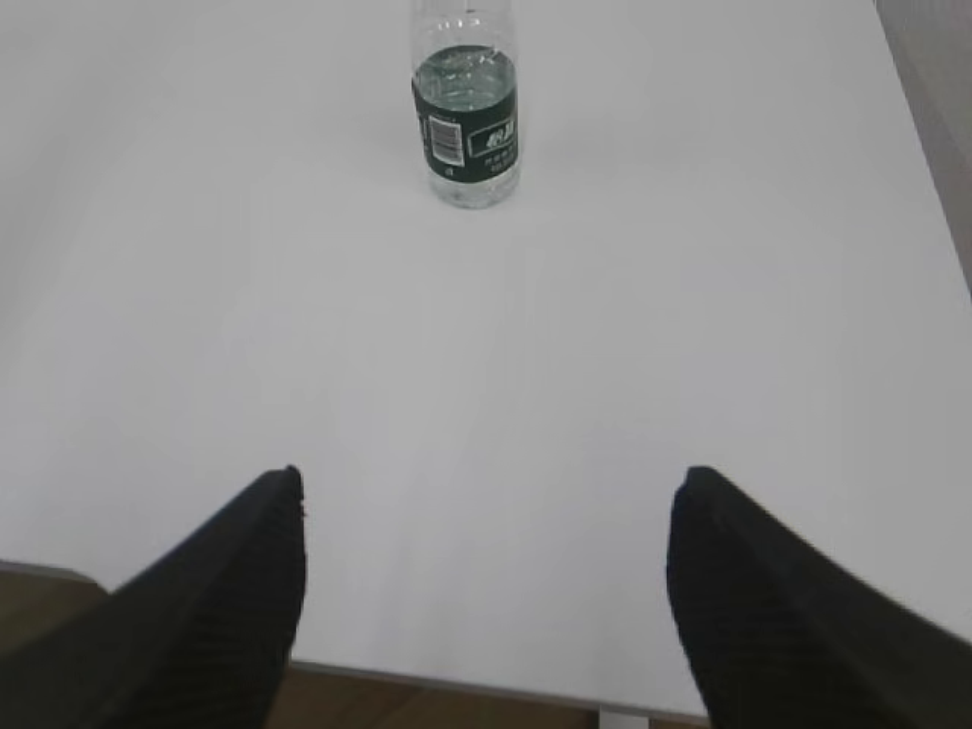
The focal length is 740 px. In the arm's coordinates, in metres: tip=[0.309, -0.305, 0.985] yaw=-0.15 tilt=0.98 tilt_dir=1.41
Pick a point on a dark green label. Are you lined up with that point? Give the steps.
Dark green label: at (471, 145)
Spot straight below the gripper: (460, 683)
Offset right in the image ≈ 0.005 m
Offset up in the image ≈ 0.282 m
Image right, in the arm's axes = (cos(yaw), sin(yaw)) = (cos(-0.15), sin(-0.15)) = (0.989, -0.149)
Image up, in the arm's axes = (-sin(yaw), cos(yaw)) = (0.149, 0.989)
Move = offset right × image right + offset up × image up = 0.005 × (0.989, -0.149) + 0.282 × (0.149, 0.989) = (0.047, 0.278) m
New position = tip + move = (0.309, -0.305) + (0.047, 0.278) = (0.356, -0.027) m
Distance to move = √(0.047² + 0.278²) = 0.282 m
Lined up (within 0.02 m)? 0.282 ≥ 0.02, so no
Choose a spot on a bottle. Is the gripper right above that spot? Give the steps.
Bottle: at (463, 38)
Spot straight below the gripper: (460, 683)
Offset right in the image ≈ 0.000 m
Offset up in the image ≈ 0.304 m
Image right, in the arm's axes = (cos(yaw), sin(yaw)) = (cos(-0.15), sin(-0.15)) = (0.989, -0.149)
Image up, in the arm's axes = (-sin(yaw), cos(yaw)) = (0.149, 0.989)
Move = offset right × image right + offset up × image up = 0.000 × (0.989, -0.149) + 0.304 × (0.149, 0.989) = (0.045, 0.301) m
New position = tip + move = (0.309, -0.305) + (0.045, 0.301) = (0.354, -0.004) m
Distance to move = √(0.045² + 0.301²) = 0.304 m
Lined up (within 0.02 m)? 0.304 ≥ 0.02, so no
